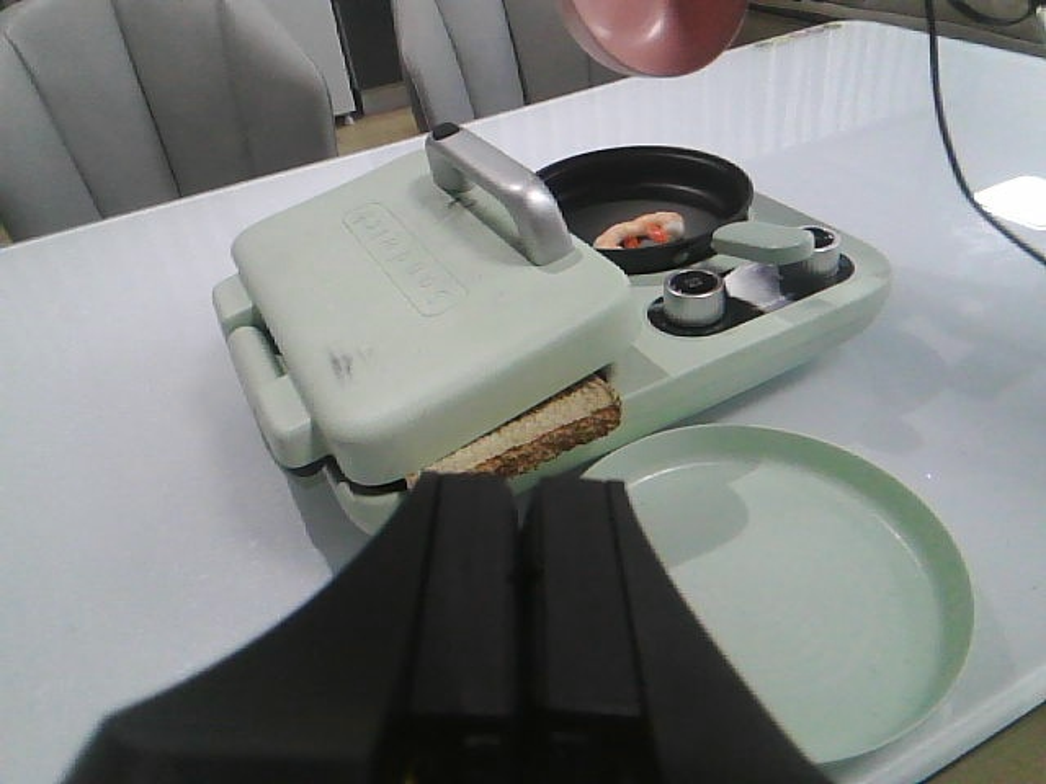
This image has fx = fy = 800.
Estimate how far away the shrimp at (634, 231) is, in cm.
53.6
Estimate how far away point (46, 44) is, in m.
1.132
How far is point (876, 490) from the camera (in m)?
0.393
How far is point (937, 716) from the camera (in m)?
0.317
